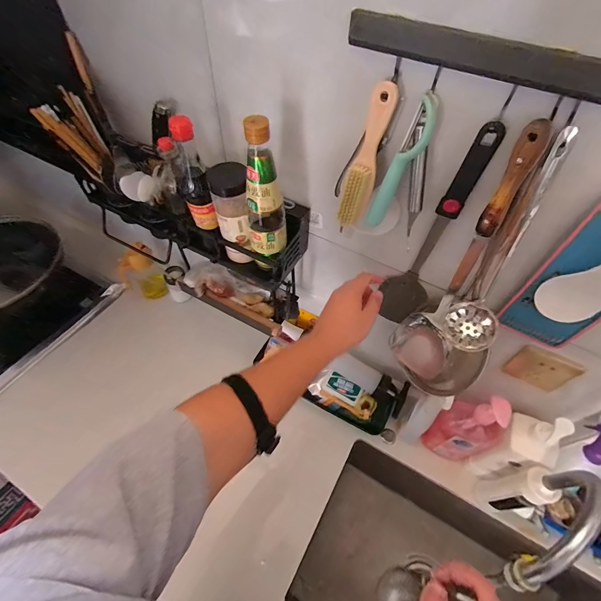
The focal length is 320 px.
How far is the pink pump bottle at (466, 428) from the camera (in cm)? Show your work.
Opposite edges: (423, 433), (508, 426)
Actual size across the line of sight ~ 17.5 cm
Size in the image = sqrt((508 - 423)**2 + (433 - 426)**2) = 85 px
Depth = focal length * actual size / size in the image = 320 * 17.5 / 85 = 65.9 cm
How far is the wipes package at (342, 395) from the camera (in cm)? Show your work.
Opposite edges: (314, 379), (372, 414)
Actual size across the line of sight ~ 16.5 cm
Size in the image = sqrt((372 - 314)**2 + (414 - 379)**2) = 68 px
Depth = focal length * actual size / size in the image = 320 * 16.5 / 68 = 77.6 cm
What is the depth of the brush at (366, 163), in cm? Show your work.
Opposite edges: (391, 80), (341, 230)
Actual size across the line of sight ~ 19.5 cm
Size in the image = sqrt((391 - 341)**2 + (230 - 80)**2) = 158 px
Depth = focal length * actual size / size in the image = 320 * 19.5 / 158 = 39.5 cm
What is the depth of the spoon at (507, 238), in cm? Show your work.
Opposite edges: (565, 127), (474, 350)
Actual size across the line of sight ~ 29.0 cm
Size in the image = sqrt((565 - 474)**2 + (350 - 127)**2) = 241 px
Depth = focal length * actual size / size in the image = 320 * 29.0 / 241 = 38.5 cm
